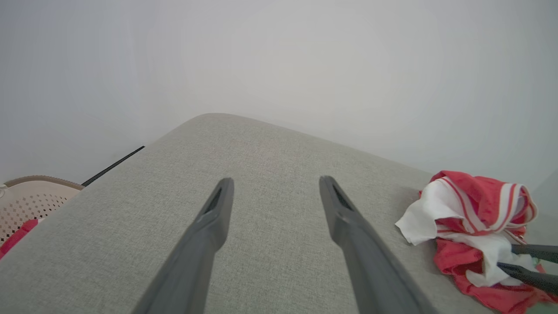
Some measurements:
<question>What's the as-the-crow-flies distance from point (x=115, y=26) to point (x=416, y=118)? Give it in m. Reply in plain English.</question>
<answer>The estimated distance from point (x=416, y=118) to point (x=115, y=26) is 0.875 m.</answer>
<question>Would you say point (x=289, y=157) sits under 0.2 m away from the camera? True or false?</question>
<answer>False.</answer>
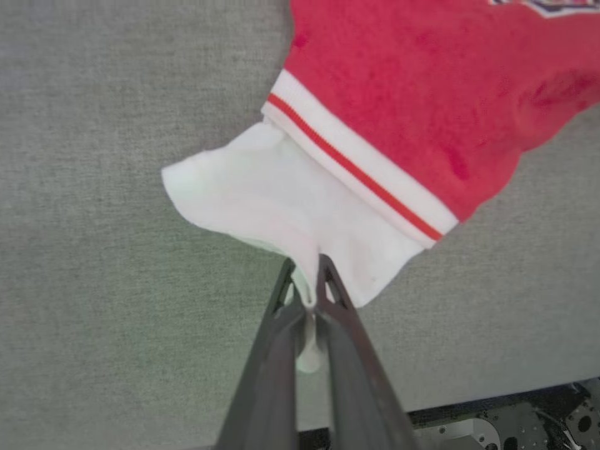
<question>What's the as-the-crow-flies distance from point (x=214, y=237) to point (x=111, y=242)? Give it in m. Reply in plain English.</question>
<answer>The estimated distance from point (x=111, y=242) to point (x=214, y=237) is 0.043 m.</answer>
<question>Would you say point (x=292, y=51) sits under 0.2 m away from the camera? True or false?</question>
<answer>True.</answer>
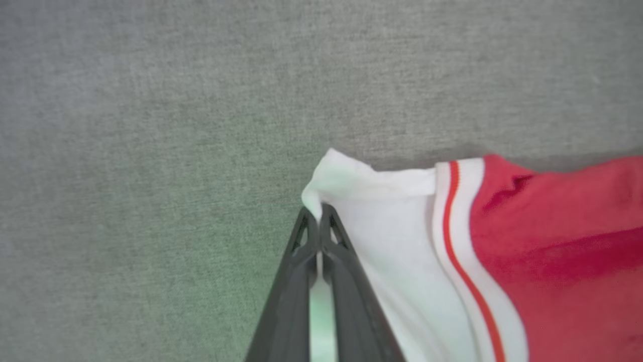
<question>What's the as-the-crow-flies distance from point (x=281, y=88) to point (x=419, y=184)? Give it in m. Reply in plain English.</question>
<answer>The estimated distance from point (x=419, y=184) to point (x=281, y=88) is 0.069 m.</answer>
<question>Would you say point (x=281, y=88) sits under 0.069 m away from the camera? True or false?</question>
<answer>False.</answer>
